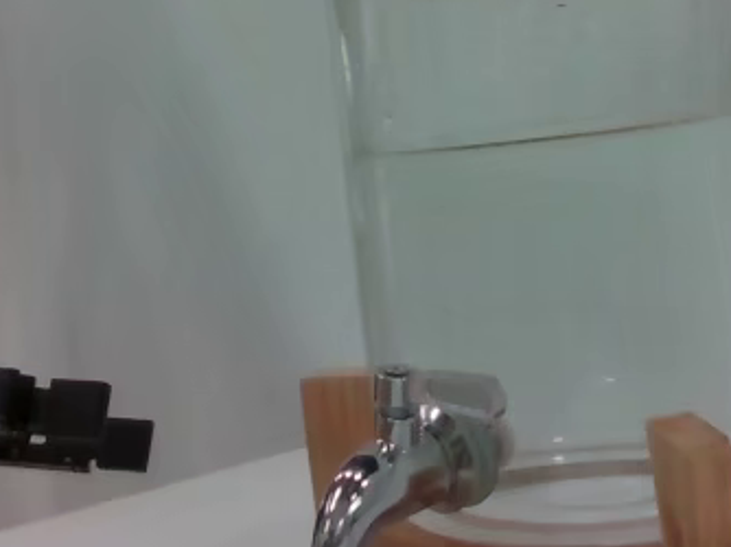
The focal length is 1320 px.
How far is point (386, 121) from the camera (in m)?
0.426
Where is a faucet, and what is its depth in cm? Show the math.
Position in the image: (441, 449)
Opposite edges: (356, 451), (475, 502)
Apparent size = √((475 - 356)² + (502 - 451)²) = 129 px
Actual size ≈ 4.0 cm
Distance = focal length · actual size / apparent size = 1320 · 4.0 / 129 = 40.9 cm
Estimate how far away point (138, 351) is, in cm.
116.9
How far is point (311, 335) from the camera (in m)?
0.934
